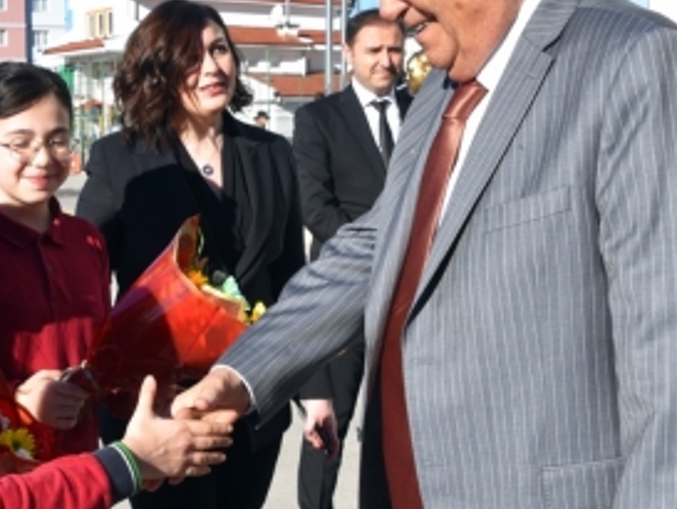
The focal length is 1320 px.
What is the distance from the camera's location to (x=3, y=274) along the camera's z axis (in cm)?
333

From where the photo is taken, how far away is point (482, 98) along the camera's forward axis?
243 centimetres

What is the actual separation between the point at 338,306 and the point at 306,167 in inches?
103

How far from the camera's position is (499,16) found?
7.84ft

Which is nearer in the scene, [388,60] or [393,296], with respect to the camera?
[393,296]

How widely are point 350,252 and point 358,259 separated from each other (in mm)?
31

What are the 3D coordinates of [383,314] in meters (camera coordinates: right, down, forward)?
(0.08, 0.11, 2.42)

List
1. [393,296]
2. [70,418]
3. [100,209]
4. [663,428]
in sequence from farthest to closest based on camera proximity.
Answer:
1. [100,209]
2. [70,418]
3. [393,296]
4. [663,428]

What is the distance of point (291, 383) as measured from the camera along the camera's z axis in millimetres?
2975

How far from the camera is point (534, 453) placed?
2210 millimetres

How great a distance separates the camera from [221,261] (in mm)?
4113

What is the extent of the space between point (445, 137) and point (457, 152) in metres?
0.07

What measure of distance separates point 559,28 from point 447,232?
1.27ft

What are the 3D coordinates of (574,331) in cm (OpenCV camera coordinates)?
(37, 12, 217)

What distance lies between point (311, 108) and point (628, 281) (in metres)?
3.52

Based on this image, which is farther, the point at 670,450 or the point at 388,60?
the point at 388,60

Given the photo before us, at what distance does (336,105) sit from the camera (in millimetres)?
5606

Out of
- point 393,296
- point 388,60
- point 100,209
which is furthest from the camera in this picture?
point 388,60

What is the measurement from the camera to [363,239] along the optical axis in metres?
2.96

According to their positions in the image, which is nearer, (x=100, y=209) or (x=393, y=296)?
(x=393, y=296)

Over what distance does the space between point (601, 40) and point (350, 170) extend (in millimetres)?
3315

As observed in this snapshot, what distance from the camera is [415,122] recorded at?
2744mm

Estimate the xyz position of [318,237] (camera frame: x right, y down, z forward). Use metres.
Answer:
(-0.09, -0.07, 5.63)
